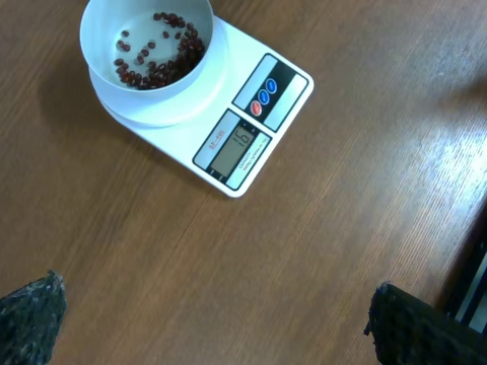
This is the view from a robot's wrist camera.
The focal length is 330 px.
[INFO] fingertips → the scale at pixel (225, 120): 26 cm
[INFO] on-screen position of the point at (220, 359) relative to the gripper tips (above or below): below
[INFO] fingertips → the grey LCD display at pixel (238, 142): 25 cm
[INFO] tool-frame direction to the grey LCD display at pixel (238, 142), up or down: down
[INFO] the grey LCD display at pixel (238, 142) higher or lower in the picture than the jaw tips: higher
